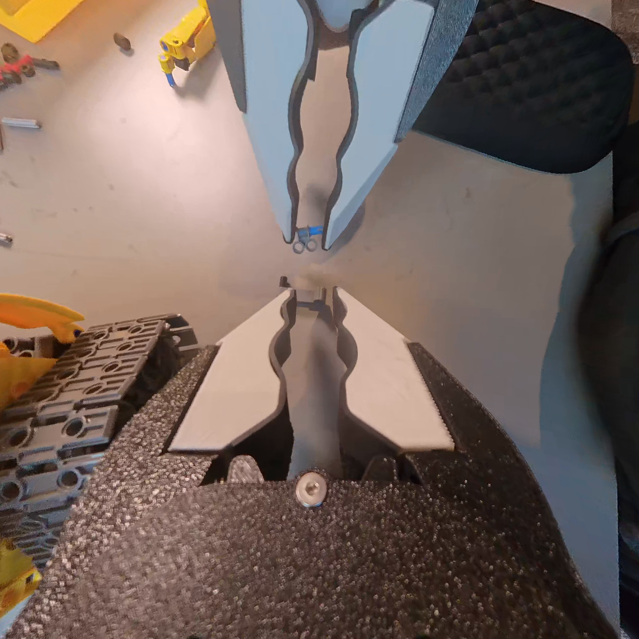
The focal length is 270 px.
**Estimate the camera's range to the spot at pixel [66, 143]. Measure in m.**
0.190 m

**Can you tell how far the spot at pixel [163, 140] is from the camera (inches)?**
7.6 in

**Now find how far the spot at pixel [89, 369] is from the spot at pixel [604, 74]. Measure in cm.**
35.9 cm

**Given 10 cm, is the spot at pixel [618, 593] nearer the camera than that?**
no

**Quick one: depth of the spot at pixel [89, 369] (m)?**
0.106 m

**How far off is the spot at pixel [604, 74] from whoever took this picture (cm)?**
18.9 cm

